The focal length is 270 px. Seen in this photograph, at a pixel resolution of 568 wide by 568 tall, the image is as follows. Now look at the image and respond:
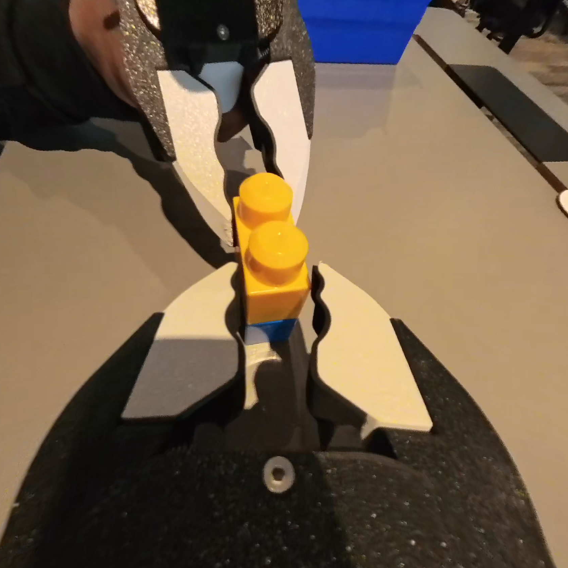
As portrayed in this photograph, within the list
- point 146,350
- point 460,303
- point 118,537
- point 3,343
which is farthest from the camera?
point 460,303

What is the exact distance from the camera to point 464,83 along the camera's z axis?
44.5 centimetres

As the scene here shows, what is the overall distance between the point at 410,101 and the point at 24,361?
0.513 m

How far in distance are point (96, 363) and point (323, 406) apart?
164mm

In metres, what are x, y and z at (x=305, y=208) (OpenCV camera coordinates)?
(0.020, -0.072, 0.261)

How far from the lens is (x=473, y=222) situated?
0.925 ft

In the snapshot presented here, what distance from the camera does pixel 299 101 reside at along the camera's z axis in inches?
6.12

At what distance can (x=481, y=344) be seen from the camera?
214mm

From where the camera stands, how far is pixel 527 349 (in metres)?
0.216

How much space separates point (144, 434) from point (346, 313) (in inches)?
2.59

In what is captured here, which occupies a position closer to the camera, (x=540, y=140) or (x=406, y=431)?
(x=406, y=431)

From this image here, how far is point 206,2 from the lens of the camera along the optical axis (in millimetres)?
128

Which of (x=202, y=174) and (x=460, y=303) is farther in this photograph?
(x=460, y=303)

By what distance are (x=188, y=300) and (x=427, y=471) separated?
0.081 m

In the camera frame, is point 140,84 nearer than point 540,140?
Yes

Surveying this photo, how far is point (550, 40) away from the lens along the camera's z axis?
3.137m

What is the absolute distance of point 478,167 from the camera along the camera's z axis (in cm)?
33.2

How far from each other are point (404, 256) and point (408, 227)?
0.120ft

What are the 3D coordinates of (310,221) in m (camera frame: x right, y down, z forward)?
(0.024, -0.059, 0.255)

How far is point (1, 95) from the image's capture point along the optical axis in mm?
212

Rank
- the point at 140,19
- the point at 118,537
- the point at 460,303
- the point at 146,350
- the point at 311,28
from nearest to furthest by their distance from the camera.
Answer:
the point at 118,537, the point at 146,350, the point at 140,19, the point at 460,303, the point at 311,28

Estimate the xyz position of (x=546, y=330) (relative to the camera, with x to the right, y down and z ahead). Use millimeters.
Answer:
(213, 38, 228)

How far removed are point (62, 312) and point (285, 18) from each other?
0.737 ft
